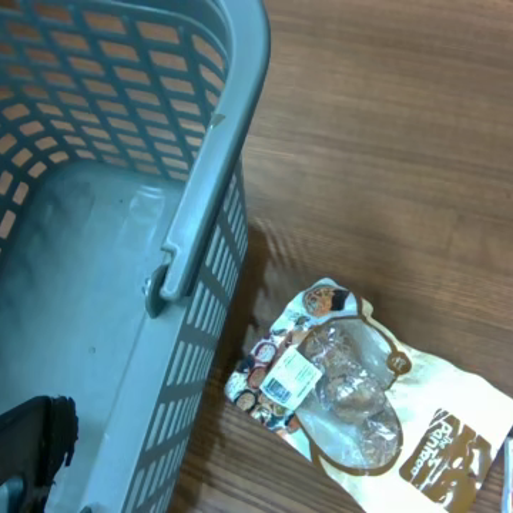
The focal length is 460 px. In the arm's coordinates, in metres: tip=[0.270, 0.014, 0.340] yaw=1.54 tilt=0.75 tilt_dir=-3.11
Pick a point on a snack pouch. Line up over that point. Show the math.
Snack pouch: pixel (396, 421)
Where the gripper would land: (313, 402)
Offset right in the picture ≈ 0.072 m
Offset up in the picture ≈ -0.015 m
Picture right, in the arm's axes = (cos(yaw), sin(yaw)) = (cos(1.54), sin(1.54)) = (0.031, 1.000)
Picture up, in the arm's axes = (-sin(yaw), cos(yaw)) = (-1.000, 0.031)
Move = offset right * picture right + offset up * picture up = 0.072 * (0.031, 1.000) + (-0.015) * (-1.000, 0.031) = (0.017, 0.072) m
Target = tip + move = (0.270, 0.014) + (0.017, 0.072) = (0.287, 0.086) m
Length of the move = sqrt(0.017^2 + 0.072^2) = 0.074 m
Lined up before the move (within 0.02 m)? 0.074 >= 0.02, so no
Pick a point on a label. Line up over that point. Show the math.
Label: pixel (291, 378)
Where the gripper would land: (313, 402)
Offset right in the picture ≈ -0.020 m
Offset up in the picture ≈ 0.020 m
Picture right, in the arm's axes = (cos(yaw), sin(yaw)) = (cos(1.54), sin(1.54)) = (0.031, 1.000)
Picture up, in the arm's axes = (-sin(yaw), cos(yaw)) = (-1.000, 0.031)
Move = offset right * picture right + offset up * picture up = -0.020 * (0.031, 1.000) + 0.020 * (-1.000, 0.031) = (-0.021, -0.019) m
Target = tip + move = (0.270, 0.014) + (-0.021, -0.019) = (0.249, -0.005) m
Length of the move = sqrt((-0.021)^2 + (-0.019)^2) = 0.028 m
Lined up before the move (within 0.02 m)? 0.028 >= 0.02, so no
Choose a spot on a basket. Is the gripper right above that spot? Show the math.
Basket: pixel (44, 118)
Where the gripper would land: (313, 402)
Offset right in the picture ≈ -0.241 m
Offset up in the picture ≈ 0.241 m
Picture right, in the arm's axes = (cos(yaw), sin(yaw)) = (cos(1.54), sin(1.54)) = (0.031, 1.000)
Picture up, in the arm's axes = (-sin(yaw), cos(yaw)) = (-1.000, 0.031)
Move = offset right * picture right + offset up * picture up = -0.241 * (0.031, 1.000) + 0.241 * (-1.000, 0.031) = (-0.248, -0.234) m
Target = tip + move = (0.270, 0.014) + (-0.248, -0.234) = (0.022, -0.220) m
Length of the move = sqrt((-0.248)^2 + (-0.234)^2) = 0.341 m
Lined up (within 0.02 m)? 0.341 >= 0.02, so no
